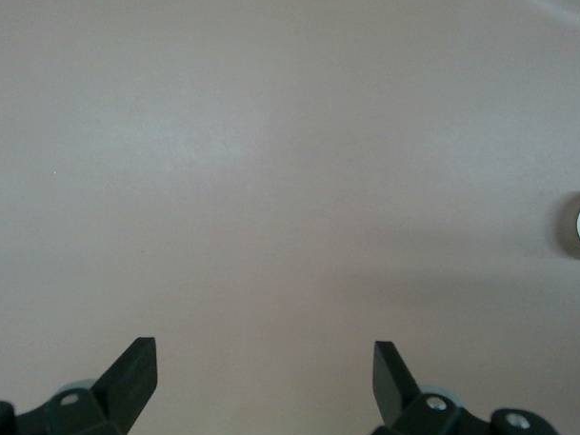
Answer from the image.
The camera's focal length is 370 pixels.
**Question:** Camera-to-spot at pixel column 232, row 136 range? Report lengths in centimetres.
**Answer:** Around 63.7 cm

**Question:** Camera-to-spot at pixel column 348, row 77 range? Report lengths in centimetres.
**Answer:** Around 62.3 cm

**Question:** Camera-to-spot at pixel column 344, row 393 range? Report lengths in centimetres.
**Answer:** Around 67.1 cm

